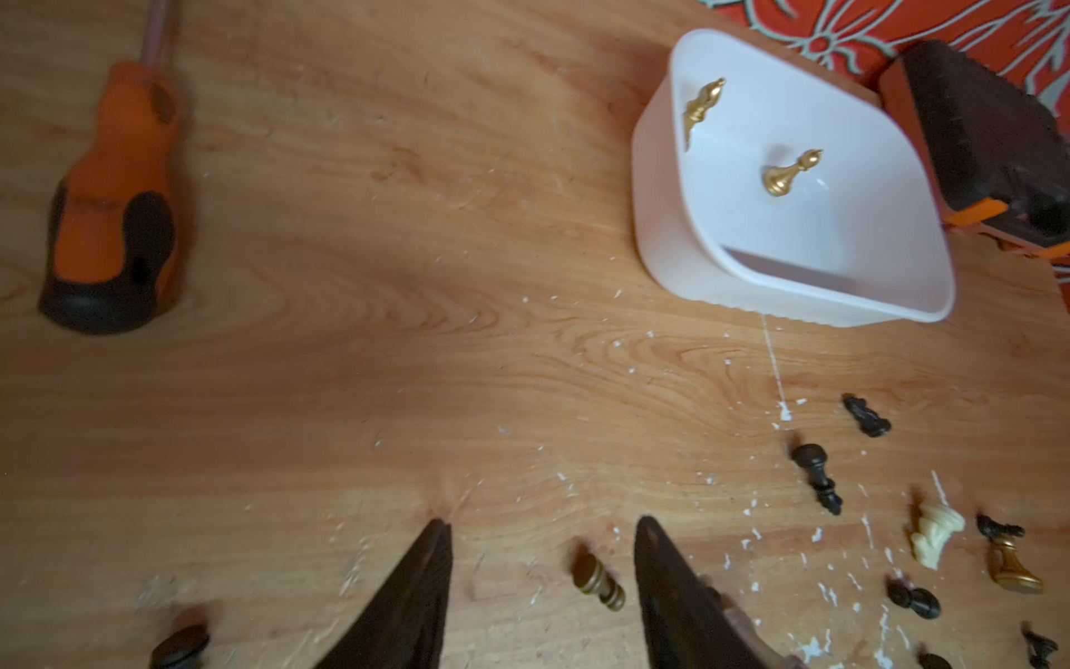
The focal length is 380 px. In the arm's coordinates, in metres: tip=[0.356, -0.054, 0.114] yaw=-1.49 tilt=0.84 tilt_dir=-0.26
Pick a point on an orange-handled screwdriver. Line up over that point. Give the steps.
Orange-handled screwdriver: at (116, 197)
Going straight down, the gripper lands at: (470, 495)
Gap right in the picture ≈ -0.143 m
Gap up in the picture ≈ 0.103 m
Picture right, in the arm's axes = (cos(yaw), sin(yaw)) = (cos(-1.49), sin(-1.49)) = (0.081, -0.997)
Picture up, in the arm's axes = (-sin(yaw), cos(yaw)) = (0.997, 0.081)
Move = gap right × picture right + gap up × picture up = -0.143 × (0.081, -0.997) + 0.103 × (0.997, 0.081) = (0.091, 0.151) m
Goal = tip + move = (0.356, -0.054) + (0.091, 0.151) = (0.447, 0.097) m
Length of the move = √(0.091² + 0.151²) = 0.176 m
Already lined up (within 0.02 m)? 0.176 ≥ 0.02, so no
